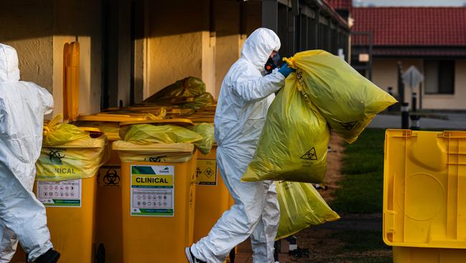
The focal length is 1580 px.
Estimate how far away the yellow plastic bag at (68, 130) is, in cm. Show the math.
Opposite edges: (43, 145), (87, 131)
True span ≈ 33.8 cm
Span in pixels = √((87 − 43)² + (145 − 131)²) = 46 px
Depth = focal length × true span / span in pixels = 1580 × 33.8 / 46 = 1161.0 cm
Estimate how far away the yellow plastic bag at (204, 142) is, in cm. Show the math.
Opposite edges: (204, 122), (204, 154)
True span ≈ 25.0 cm
Span in pixels = 154 − 122 = 32 px
Depth = focal length × true span / span in pixels = 1580 × 25.0 / 32 = 1234.4 cm
